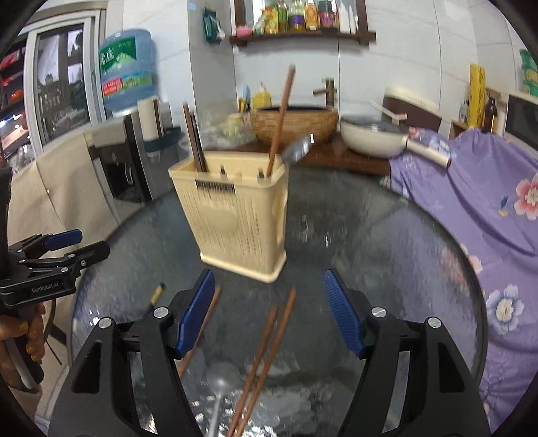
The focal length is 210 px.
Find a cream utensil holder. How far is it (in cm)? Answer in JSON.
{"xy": [238, 215], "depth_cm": 23.2}
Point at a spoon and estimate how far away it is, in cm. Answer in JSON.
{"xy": [220, 375], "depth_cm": 17.6}
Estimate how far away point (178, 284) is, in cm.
28.7
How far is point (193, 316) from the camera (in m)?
0.075
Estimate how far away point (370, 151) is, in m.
0.651
